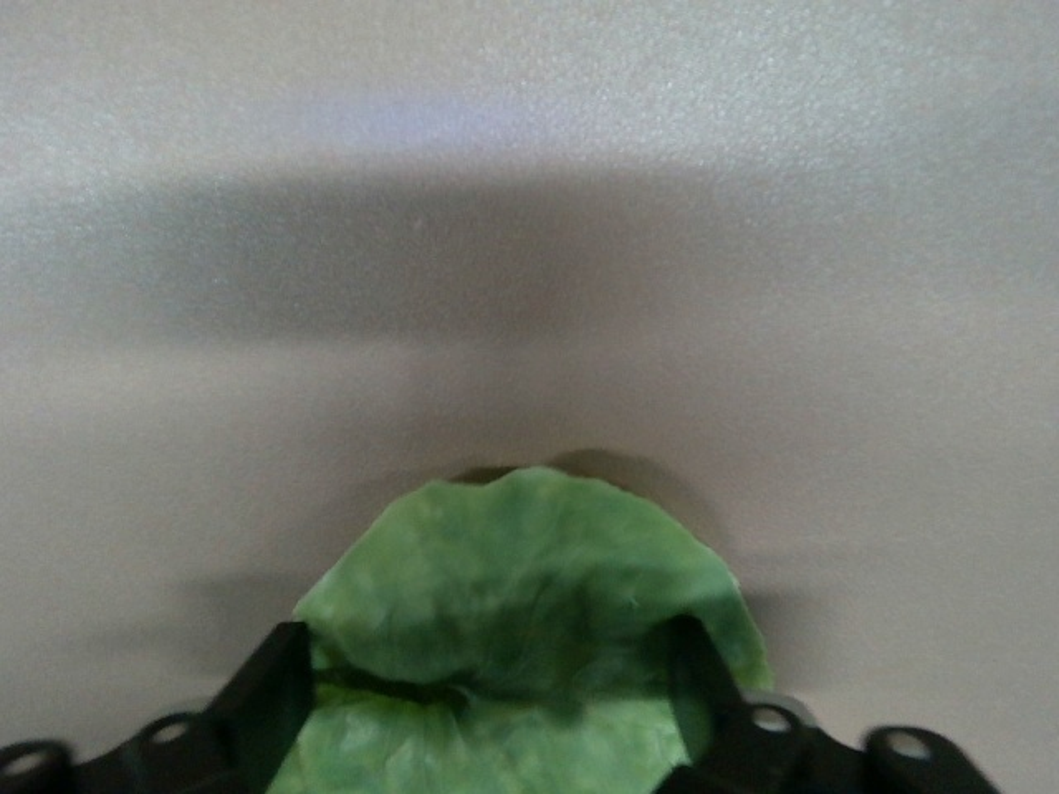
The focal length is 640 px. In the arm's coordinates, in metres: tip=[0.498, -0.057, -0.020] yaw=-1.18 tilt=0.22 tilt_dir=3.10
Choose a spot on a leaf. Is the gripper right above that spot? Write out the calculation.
Leaf: pixel (528, 655)
Where the gripper would land: (490, 632)
Offset right in the image ≈ 0.012 m
Offset up in the image ≈ 0.013 m, ignoring height (the point only appears below the landing spot because of the viewpoint)
Image right, in the arm's axes = (cos(yaw), sin(yaw)) = (cos(-1.18), sin(-1.18)) = (0.381, -0.925)
Image up, in the arm's axes = (-sin(yaw), cos(yaw)) = (0.925, 0.381)
Move = offset right · image right + offset up · image up = 0.012 · (0.381, -0.925) + 0.013 · (0.925, 0.381) = (0.017, -0.006) m
Target = tip + move = (0.498, -0.057) + (0.017, -0.006) = (0.515, -0.063) m
Distance to move = √(0.017² + (-0.006)²) = 0.018 m
Lined up (within 0.02 m)? 0.018 < 0.02, so yes
